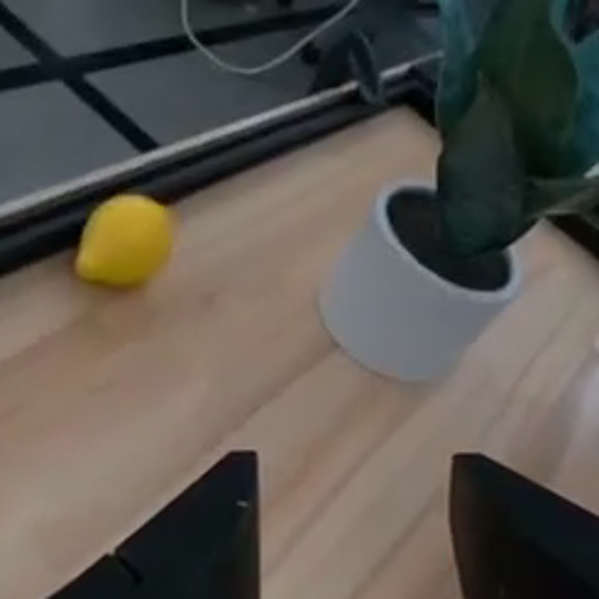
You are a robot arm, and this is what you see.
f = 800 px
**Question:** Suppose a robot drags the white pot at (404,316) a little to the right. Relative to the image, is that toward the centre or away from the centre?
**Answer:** away from the centre

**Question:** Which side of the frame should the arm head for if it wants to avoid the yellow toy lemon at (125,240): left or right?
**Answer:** right

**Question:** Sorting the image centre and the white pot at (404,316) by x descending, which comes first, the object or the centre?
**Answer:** the object

